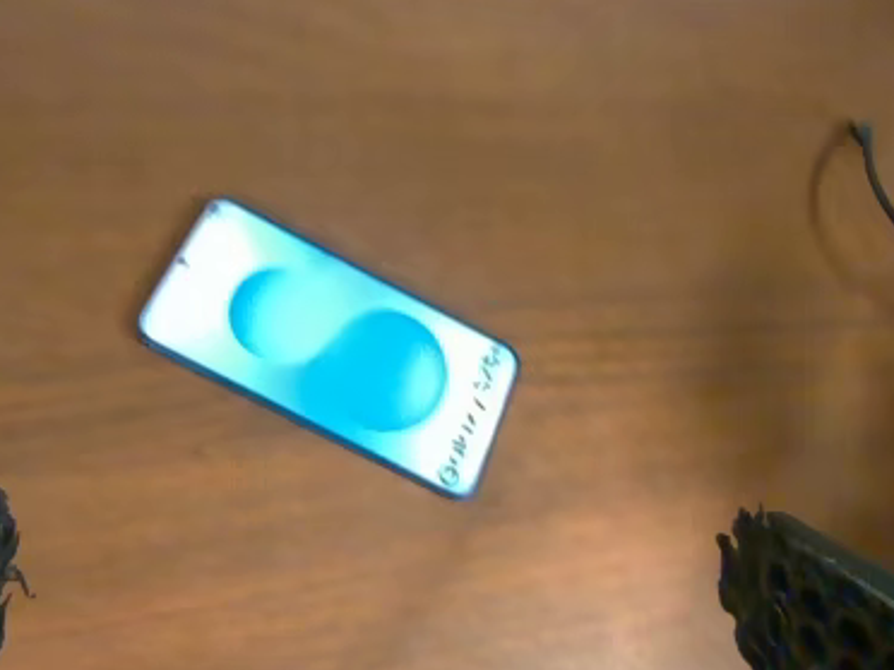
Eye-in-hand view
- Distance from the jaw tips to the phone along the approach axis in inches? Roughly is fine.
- 9 inches
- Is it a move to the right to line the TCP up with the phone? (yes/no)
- no
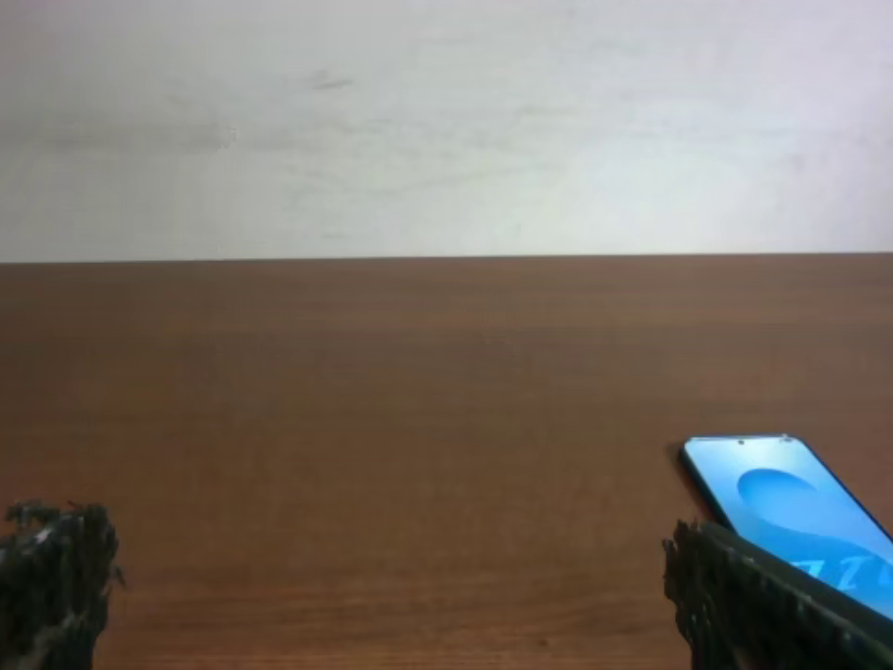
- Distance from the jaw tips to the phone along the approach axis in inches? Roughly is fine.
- 7 inches
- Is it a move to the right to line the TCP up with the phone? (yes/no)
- yes
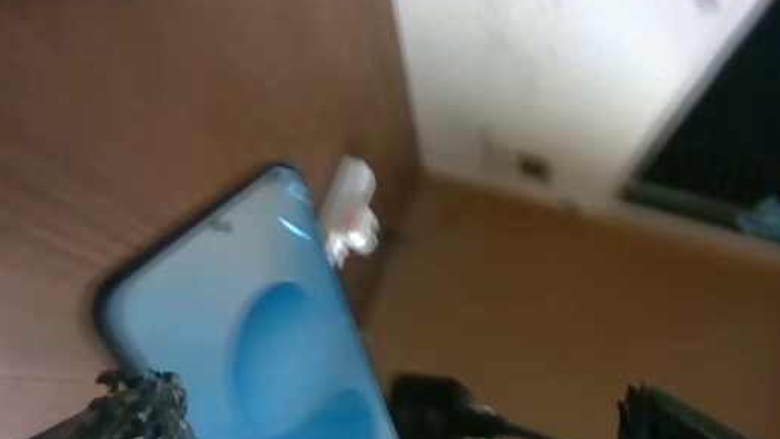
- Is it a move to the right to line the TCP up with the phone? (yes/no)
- no
